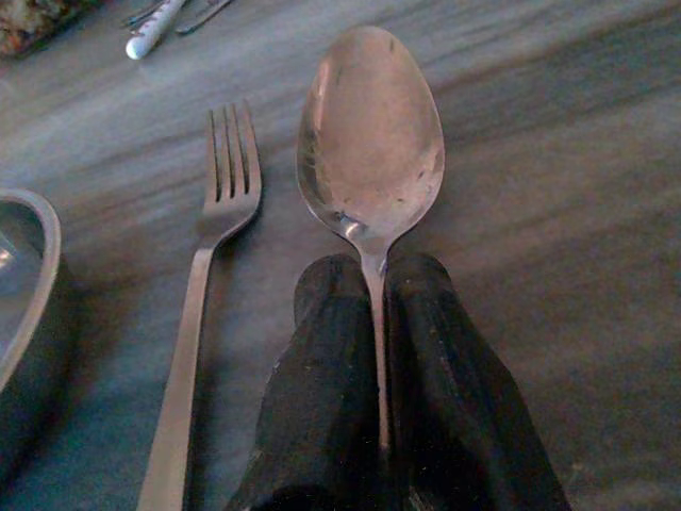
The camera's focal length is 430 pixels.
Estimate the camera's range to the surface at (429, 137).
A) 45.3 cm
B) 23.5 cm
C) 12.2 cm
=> C)
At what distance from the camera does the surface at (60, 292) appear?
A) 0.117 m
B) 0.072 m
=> A)
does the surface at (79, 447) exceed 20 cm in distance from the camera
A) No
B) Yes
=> A)
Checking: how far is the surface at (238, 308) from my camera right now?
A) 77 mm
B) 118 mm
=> B)
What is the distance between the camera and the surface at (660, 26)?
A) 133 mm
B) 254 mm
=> A)
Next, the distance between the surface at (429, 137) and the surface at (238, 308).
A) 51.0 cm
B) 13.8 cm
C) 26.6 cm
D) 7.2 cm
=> D)
